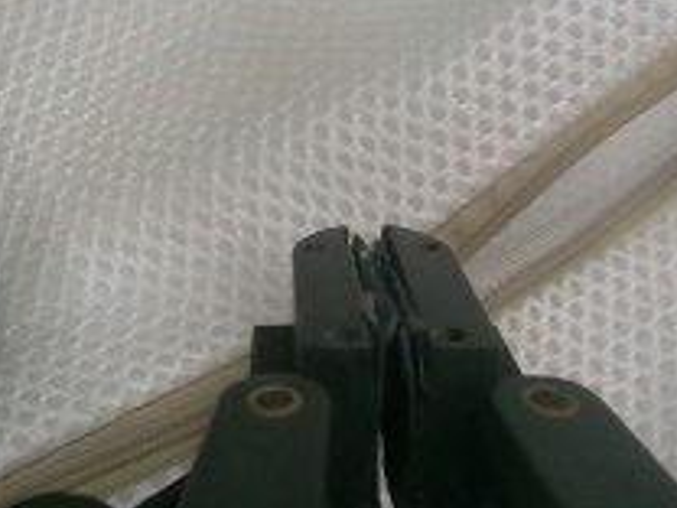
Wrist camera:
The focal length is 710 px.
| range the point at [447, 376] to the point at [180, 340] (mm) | 38 |
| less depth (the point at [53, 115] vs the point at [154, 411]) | point at [154, 411] |
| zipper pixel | [623, 141] |
